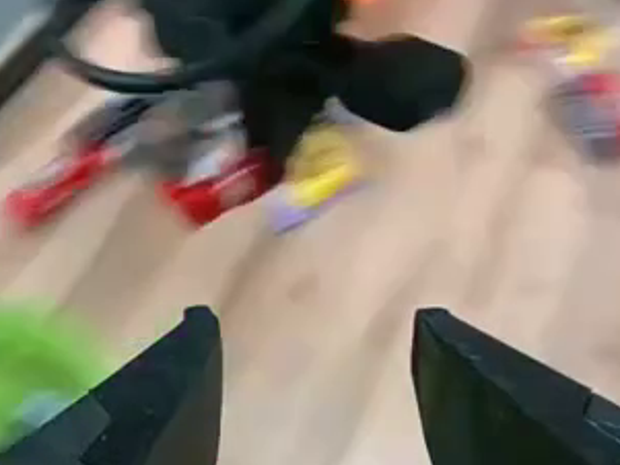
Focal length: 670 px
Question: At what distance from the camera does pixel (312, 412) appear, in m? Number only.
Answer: 0.457

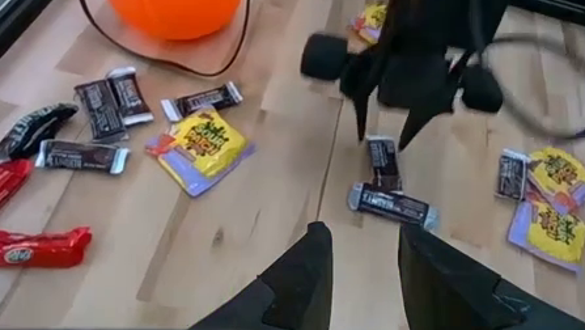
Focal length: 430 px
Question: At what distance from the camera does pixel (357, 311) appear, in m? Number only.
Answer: 0.365

